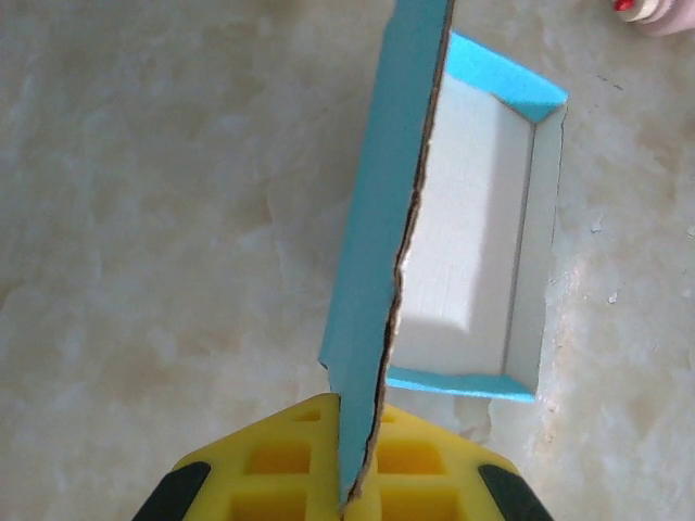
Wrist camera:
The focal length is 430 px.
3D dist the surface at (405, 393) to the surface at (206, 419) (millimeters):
127
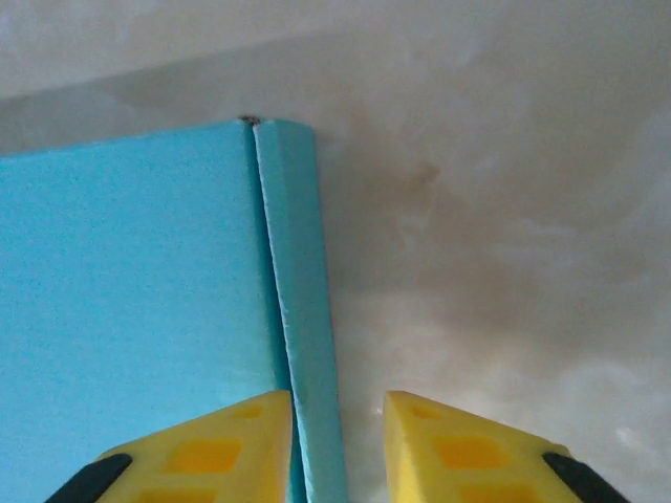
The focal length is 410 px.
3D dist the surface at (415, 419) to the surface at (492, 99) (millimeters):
75
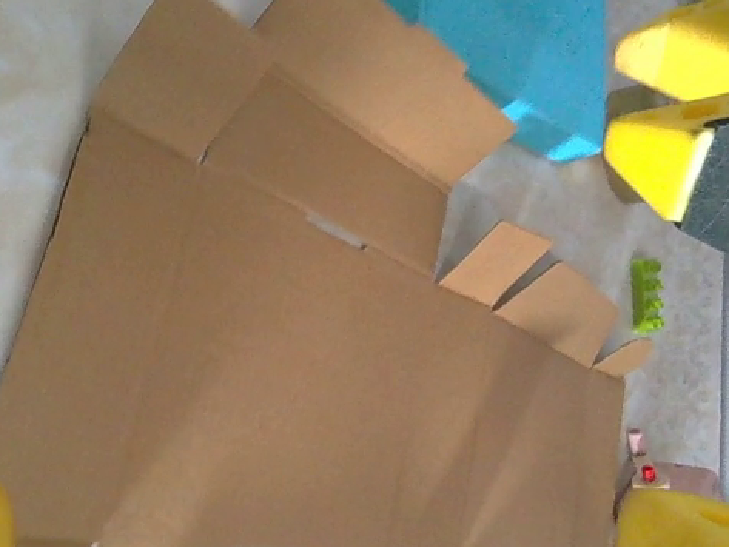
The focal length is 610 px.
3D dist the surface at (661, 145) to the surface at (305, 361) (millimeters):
160
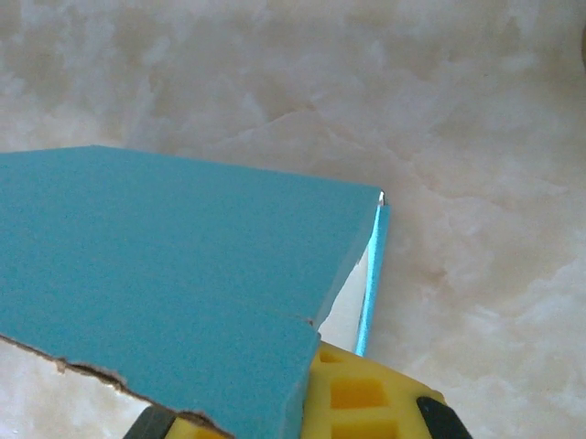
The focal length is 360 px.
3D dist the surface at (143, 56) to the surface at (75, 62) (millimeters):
62
